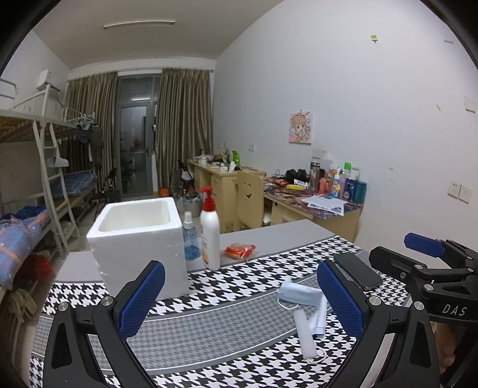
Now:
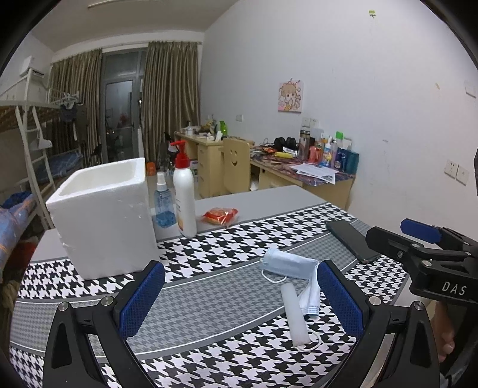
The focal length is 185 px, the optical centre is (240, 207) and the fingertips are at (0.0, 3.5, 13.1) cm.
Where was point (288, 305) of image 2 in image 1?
[299, 327]
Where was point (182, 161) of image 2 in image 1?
[210, 205]
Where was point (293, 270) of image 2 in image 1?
[304, 298]
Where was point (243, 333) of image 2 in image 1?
[263, 350]
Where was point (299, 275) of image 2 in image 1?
[309, 303]
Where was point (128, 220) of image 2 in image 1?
[165, 257]
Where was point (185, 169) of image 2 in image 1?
[212, 212]
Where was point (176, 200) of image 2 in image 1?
[202, 237]
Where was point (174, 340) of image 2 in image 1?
[205, 356]
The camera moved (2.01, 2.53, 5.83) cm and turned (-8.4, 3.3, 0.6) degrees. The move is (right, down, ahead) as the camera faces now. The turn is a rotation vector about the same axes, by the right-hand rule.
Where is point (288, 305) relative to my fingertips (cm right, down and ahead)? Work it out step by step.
Same point in image 1: (299, 327)
Lens distortion: too large to triangulate
Depth by eye ≈ 23.0 cm
Right of the camera ≈ 6.8 cm
Down from the camera ≈ 13.9 cm
From the fingertips = (right, down, depth) - fingertips = (6.8, 13.9, 23.0) - (0.0, 3.5, 13.1) = (6.8, 10.4, 9.9) cm
Between the fingers? no
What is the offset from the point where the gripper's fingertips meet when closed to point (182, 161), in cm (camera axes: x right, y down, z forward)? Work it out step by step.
Same point in image 1: (210, 205)
Lens distortion: too large to triangulate
Depth by eye ≈ 32.2 cm
Right of the camera ≈ -10.7 cm
Down from the camera ≈ -8.5 cm
From the fingertips = (right, down, depth) - fingertips = (-10.7, -8.5, 32.2) - (0.0, 3.5, 13.1) = (-10.7, -12.0, 19.1) cm
Between the fingers? no
